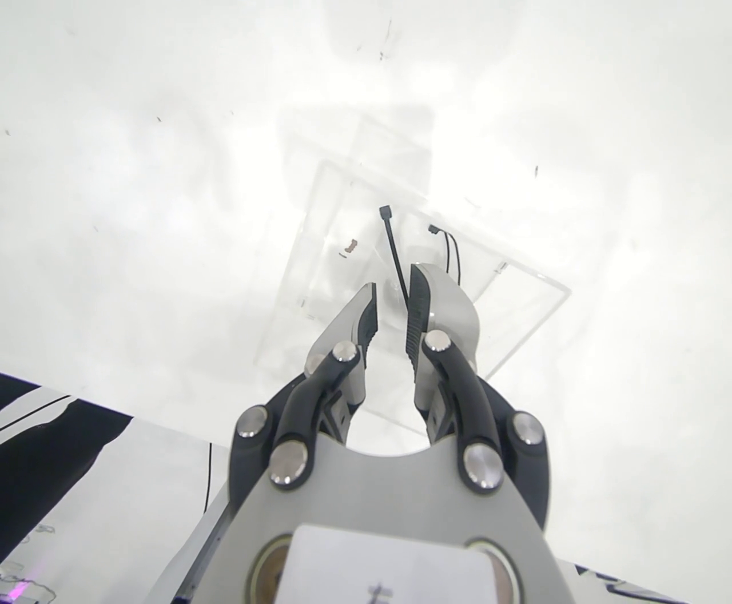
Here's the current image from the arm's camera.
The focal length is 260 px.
Input: From the camera, how far is the surface at (604, 68) in centimeters?
Output: Approx. 9.3 cm
Input: From the camera, how far is the surface at (638, 534) in centimeters?
Output: Approx. 21.7 cm
Input: From the camera, how far is the surface at (584, 501) in centimeters?
Output: Approx. 20.4 cm
Input: From the camera, how far is the surface at (229, 56) in centimeters?
Output: Approx. 10.1 cm
Input: From the camera, how far is the surface at (573, 322) in centimeters?
Output: Approx. 13.7 cm
Input: From the camera, how far is the surface at (636, 38) in centimeters?
Output: Approx. 8.8 cm
Input: camera to the surface at (623, 337) distance pls
I need it in centimeters.
Output: Approx. 13.8 cm
